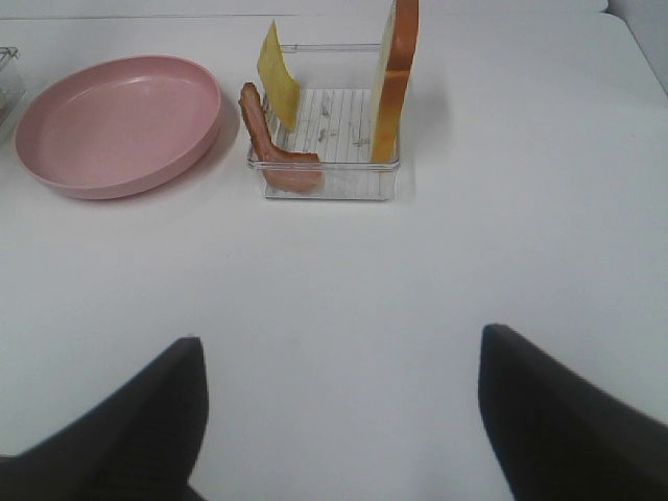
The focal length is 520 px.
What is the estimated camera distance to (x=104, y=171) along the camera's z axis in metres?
0.509

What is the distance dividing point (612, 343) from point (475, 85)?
319mm

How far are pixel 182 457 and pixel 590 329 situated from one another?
35.2cm

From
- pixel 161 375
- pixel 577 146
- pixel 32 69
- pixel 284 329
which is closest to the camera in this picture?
pixel 161 375

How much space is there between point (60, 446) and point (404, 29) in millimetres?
395

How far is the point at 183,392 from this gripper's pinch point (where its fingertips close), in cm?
3.8

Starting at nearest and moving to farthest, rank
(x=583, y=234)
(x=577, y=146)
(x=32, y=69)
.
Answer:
1. (x=583, y=234)
2. (x=577, y=146)
3. (x=32, y=69)

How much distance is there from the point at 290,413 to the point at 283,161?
0.216 metres

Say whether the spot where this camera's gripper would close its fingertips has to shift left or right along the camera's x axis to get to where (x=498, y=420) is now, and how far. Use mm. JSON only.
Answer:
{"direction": "right", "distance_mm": 29}

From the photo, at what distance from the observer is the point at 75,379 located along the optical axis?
378 millimetres

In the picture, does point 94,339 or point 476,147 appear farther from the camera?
point 476,147

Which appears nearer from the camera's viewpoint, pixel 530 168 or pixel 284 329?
pixel 284 329

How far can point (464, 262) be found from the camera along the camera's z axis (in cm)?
42.4

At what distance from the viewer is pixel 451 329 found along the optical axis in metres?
0.386

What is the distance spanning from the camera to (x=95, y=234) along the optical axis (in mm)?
467

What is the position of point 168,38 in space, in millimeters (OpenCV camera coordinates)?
(-211, -247, 673)

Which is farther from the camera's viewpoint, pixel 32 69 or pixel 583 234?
pixel 32 69

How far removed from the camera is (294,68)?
576 millimetres

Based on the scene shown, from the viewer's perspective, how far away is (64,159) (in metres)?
0.524

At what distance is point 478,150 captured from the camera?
50.9cm

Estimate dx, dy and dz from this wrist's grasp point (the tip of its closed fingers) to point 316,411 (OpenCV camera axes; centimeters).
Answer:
(-1.6, 8.3, 23.6)

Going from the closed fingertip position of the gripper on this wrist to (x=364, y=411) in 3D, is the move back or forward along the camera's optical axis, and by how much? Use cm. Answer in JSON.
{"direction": "forward", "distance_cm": 23.4}

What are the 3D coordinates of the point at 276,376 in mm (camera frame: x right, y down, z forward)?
(-41, 103, 370)

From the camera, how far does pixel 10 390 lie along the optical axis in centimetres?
37.6

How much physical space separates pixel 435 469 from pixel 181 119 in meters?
0.418

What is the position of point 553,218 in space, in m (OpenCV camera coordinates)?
(0.188, -0.010, 0.449)

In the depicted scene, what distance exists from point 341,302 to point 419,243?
86mm
